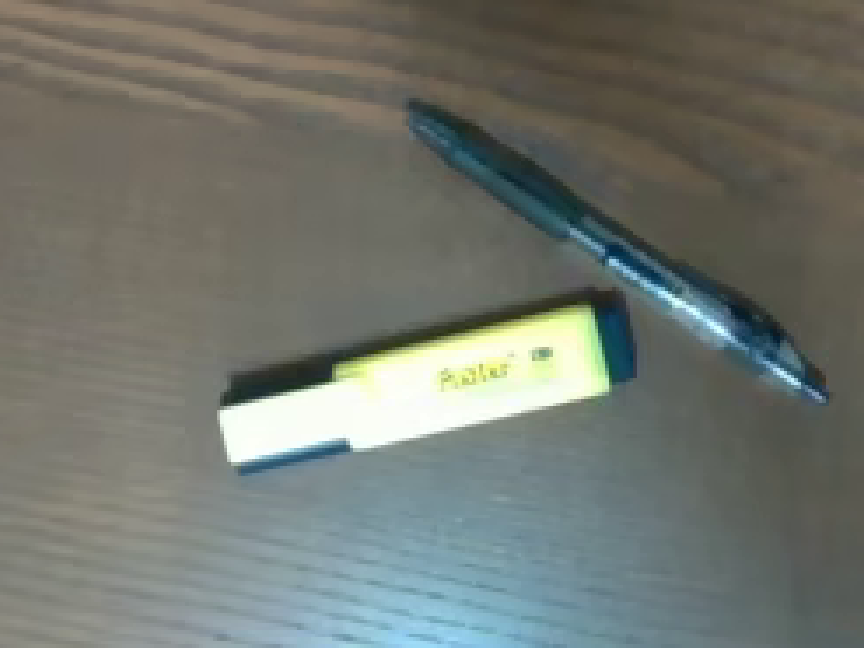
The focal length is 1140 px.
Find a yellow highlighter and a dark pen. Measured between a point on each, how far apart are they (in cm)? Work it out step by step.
Yellow highlighter: at (425, 390), depth ≈ 31.7 cm
Dark pen: at (617, 257), depth ≈ 32.2 cm
Gap in the image plane ≈ 6.6 cm
Depth gap = 32.2 - 31.7 = 0.5 cm
Distance = sqrt(gap in the image plane^2 + depth gap^2) = sqrt(6.6^2 + 0.5^2) = 6.6 cm
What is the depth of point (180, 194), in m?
0.330
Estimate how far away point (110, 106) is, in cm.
33.0
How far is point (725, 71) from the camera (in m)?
0.330
